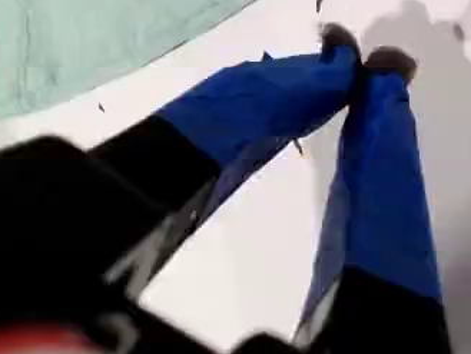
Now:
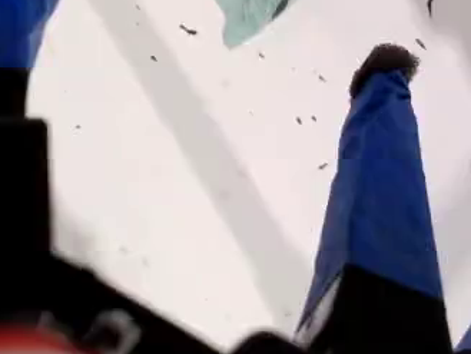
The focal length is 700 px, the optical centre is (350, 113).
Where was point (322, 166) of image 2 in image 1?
hidden
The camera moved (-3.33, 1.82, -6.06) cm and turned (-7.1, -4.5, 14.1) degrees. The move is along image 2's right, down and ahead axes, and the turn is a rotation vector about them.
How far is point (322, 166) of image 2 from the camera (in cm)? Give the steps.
Same point in image 1: hidden, so can't triangulate
Depth by eye ≈ 31.3 cm
